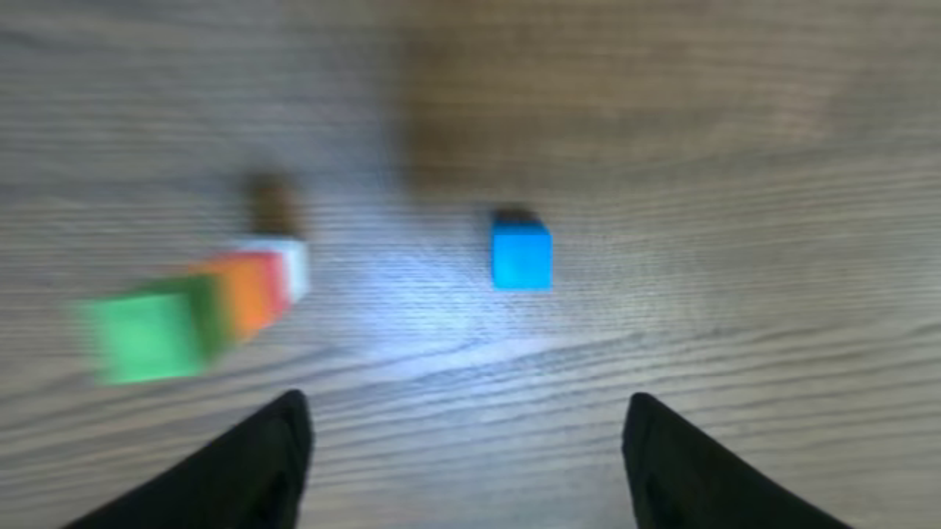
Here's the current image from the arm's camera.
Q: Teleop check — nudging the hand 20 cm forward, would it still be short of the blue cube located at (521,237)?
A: no
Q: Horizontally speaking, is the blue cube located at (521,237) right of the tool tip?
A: yes
